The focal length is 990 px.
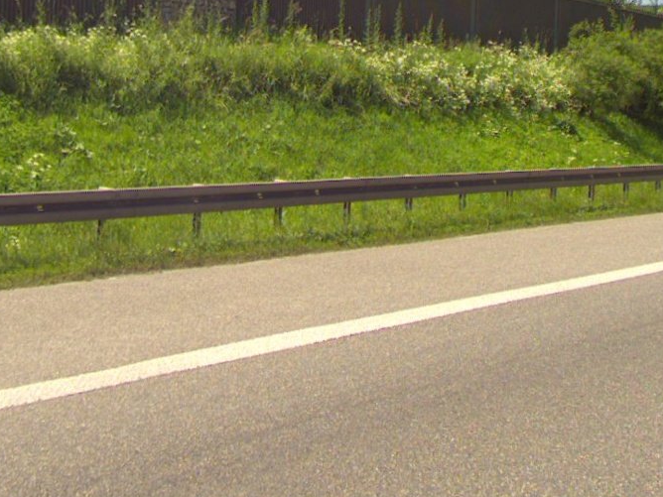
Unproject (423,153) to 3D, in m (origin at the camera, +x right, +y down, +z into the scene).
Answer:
(1.73, -1.79, 19.42)

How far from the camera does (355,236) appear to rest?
1227cm

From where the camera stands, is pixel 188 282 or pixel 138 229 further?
pixel 138 229

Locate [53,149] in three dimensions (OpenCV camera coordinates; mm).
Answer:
(-3944, -1328, 13559)

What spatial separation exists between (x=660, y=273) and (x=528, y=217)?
4.80 metres

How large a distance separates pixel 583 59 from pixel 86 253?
19.4 meters

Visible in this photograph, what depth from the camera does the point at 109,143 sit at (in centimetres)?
1436

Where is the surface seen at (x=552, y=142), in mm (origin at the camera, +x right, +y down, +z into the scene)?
(4945, -2362, 23339)

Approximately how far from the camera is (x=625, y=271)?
34.4 ft

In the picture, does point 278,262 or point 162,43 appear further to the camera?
point 162,43

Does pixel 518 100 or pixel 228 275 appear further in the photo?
pixel 518 100

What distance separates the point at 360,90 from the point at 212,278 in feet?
38.1

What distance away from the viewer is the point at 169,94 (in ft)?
53.5

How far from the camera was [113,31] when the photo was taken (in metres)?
17.0

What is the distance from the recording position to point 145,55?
16162 mm

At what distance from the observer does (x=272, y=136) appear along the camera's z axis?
55.4 ft

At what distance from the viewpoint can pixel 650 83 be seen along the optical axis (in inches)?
1124

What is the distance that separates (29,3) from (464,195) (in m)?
8.29

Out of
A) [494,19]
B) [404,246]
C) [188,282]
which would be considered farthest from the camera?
[494,19]

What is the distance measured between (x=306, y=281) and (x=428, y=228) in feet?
14.5

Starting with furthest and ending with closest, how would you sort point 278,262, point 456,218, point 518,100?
point 518,100 → point 456,218 → point 278,262

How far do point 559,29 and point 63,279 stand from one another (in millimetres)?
26245

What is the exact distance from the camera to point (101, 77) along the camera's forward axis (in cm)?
1508
